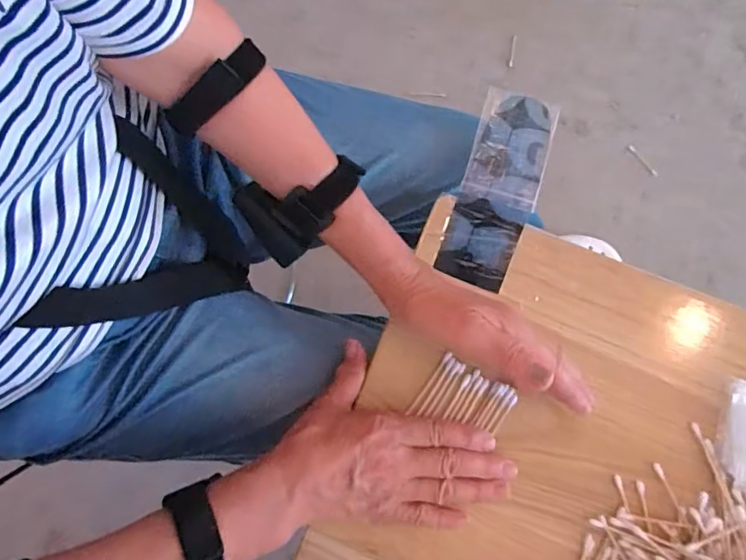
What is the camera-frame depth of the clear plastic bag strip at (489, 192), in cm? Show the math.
Edges: (531, 97), (470, 285)
Real size across the line of sight ~ 17.5 cm
Apparent size = sqrt((531 - 470)**2 + (285 - 97)**2) = 198 px
Focal length ~ 510 px
Depth = focal length * real size / apparent size = 510 * 17.5 / 198 = 45.1 cm
